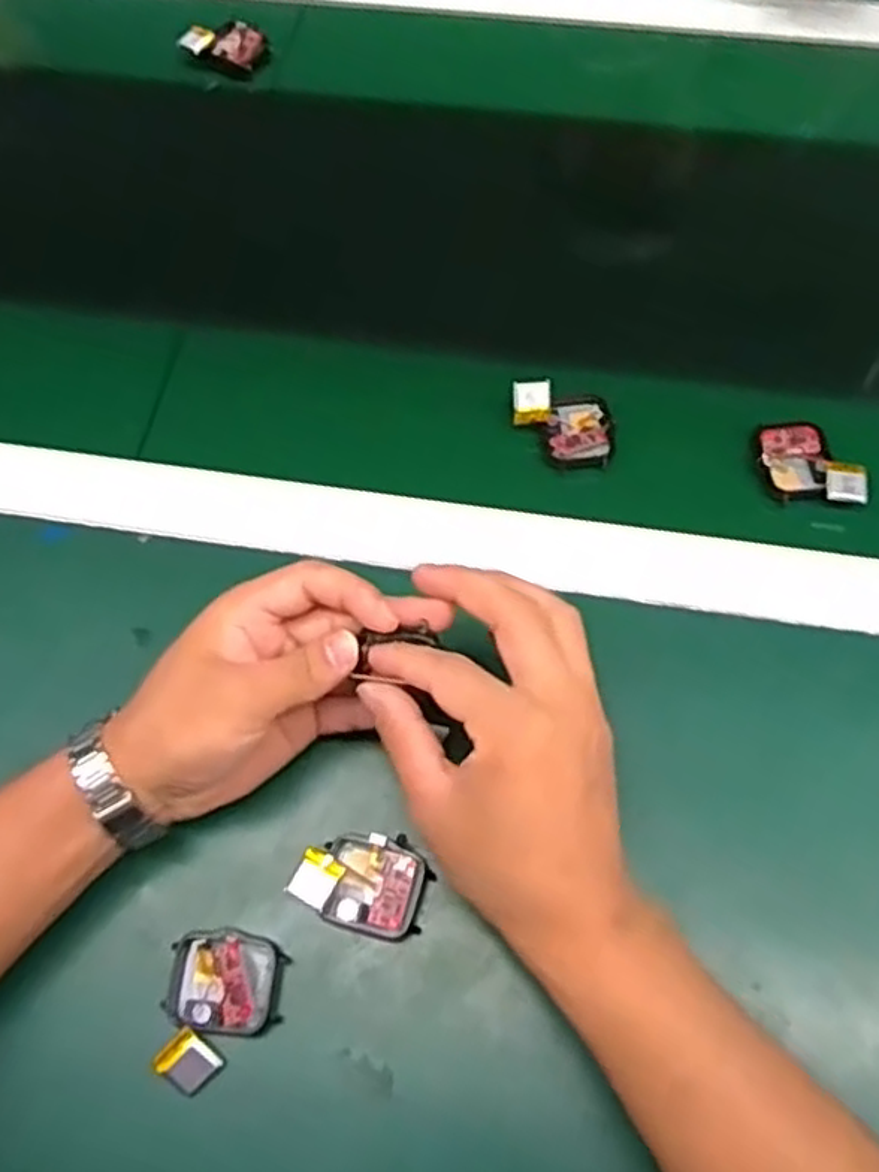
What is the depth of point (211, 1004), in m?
0.38
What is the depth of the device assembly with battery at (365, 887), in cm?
40.0
